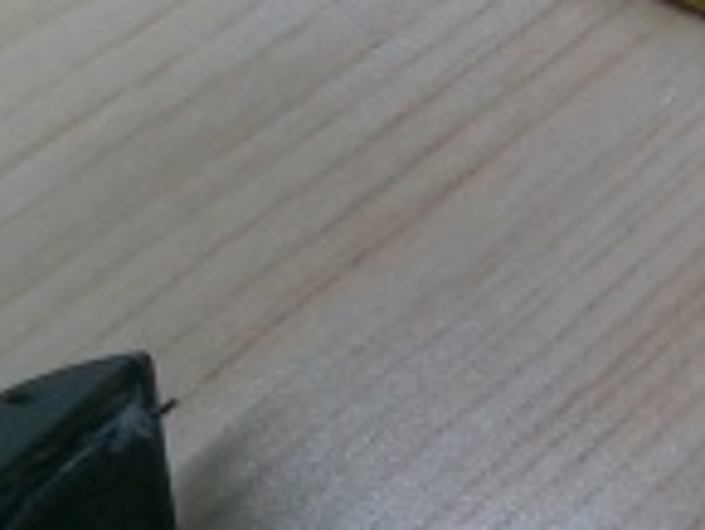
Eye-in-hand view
The scene depth at the spot at pixel (104, 284) is 118 mm.
Of the spot at pixel (474, 420) and the spot at pixel (318, 12), nearest the camera position is the spot at pixel (474, 420).
The spot at pixel (610, 328) is at a depth of 104 mm.
The spot at pixel (517, 187) has a depth from the camera of 115 mm.
From the lens, the spot at pixel (483, 493) is about 99 mm away.
The range from the camera to the spot at pixel (585, 143) is 116 mm.
From the spot at pixel (517, 187) to the spot at pixel (104, 284) it is 45 mm.
A straight line from the spot at pixel (610, 328) to the spot at pixel (474, 420) would be 17 mm long.
